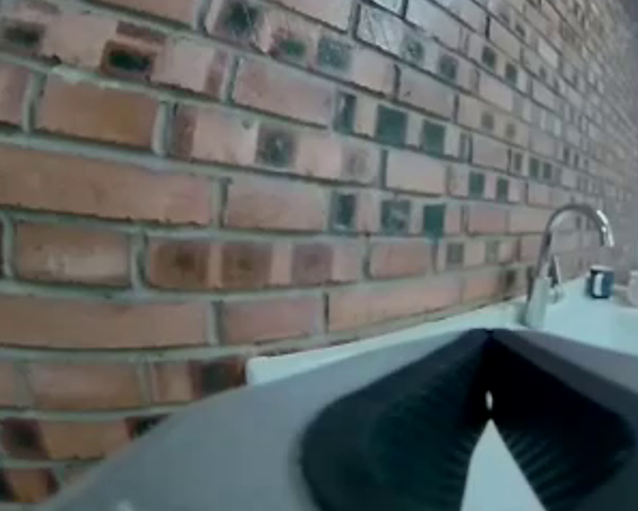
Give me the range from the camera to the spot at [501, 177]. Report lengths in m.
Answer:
0.507 m
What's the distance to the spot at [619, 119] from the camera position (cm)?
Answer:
78.1 cm
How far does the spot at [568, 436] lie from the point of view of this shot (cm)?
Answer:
6.2 cm
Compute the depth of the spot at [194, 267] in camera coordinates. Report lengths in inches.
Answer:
13.4 in
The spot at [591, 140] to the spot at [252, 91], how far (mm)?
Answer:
947 mm
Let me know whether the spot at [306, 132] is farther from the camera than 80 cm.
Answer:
No
